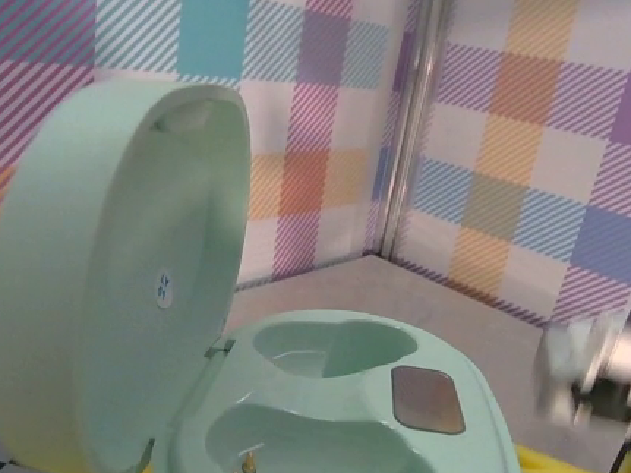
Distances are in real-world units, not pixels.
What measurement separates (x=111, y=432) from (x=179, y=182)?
0.034m

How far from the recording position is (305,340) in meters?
0.086

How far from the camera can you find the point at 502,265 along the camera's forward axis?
866 millimetres

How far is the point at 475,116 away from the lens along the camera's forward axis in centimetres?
86.5

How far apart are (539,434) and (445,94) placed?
54.6 centimetres

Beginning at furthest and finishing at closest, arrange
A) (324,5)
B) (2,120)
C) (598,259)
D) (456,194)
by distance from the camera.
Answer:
(456,194) → (598,259) → (324,5) → (2,120)

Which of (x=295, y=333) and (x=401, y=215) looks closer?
(x=295, y=333)

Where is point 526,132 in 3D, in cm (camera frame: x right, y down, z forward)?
(30.2, -14.9, 81.6)

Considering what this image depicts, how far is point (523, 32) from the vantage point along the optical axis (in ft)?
2.625

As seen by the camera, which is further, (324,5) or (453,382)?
(324,5)

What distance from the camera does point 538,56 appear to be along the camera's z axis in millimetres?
791

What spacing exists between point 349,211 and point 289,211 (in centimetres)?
13.9

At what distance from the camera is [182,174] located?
0.261 ft

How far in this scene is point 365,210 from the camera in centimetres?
93.7

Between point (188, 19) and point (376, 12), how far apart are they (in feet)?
1.043

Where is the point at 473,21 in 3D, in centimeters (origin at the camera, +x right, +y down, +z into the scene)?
(23.3, -31.7, 84.6)

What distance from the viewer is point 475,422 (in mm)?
66

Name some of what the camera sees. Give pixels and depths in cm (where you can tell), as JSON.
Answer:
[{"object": "brown oval plate", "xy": [428, 400], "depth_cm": 7.0}, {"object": "lid", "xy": [111, 281]}]
